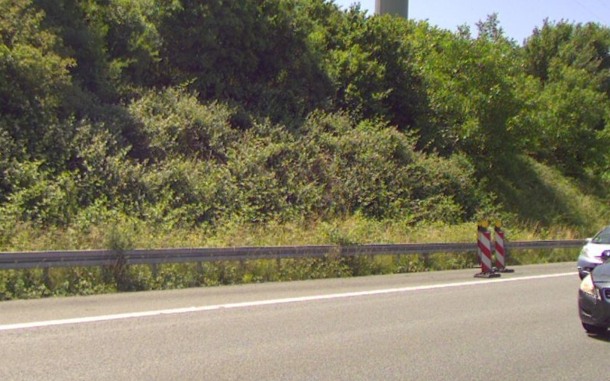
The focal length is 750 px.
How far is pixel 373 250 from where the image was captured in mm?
21573

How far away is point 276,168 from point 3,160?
35.7ft

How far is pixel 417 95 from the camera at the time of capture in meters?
38.3

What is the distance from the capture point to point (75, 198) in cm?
1867

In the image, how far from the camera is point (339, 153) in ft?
96.5

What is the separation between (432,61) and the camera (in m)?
39.7

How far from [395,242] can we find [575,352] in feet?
44.9

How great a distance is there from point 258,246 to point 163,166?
17.2 feet

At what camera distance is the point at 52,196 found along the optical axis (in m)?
16.6

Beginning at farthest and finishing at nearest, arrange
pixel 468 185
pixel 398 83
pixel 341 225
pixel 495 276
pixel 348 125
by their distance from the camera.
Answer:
pixel 398 83
pixel 468 185
pixel 348 125
pixel 341 225
pixel 495 276

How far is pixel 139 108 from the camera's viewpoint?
76.2ft

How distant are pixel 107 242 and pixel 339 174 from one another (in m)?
15.1

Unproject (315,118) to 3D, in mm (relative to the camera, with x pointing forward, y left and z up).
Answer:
(31507, -352, 2858)

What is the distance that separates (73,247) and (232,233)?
222 inches

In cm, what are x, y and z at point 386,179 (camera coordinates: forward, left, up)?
(2903, -296, 39)

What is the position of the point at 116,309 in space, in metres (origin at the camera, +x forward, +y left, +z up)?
(11.36, 2.95, -1.79)

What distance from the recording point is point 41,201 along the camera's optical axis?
56.4 feet

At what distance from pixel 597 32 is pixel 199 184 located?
47.9m

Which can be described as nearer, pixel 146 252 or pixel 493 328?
pixel 493 328

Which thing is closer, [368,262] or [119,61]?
[368,262]

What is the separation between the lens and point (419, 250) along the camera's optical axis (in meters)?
23.4

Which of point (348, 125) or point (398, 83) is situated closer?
point (348, 125)

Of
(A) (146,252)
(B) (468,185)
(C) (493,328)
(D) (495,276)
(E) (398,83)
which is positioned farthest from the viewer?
(E) (398,83)
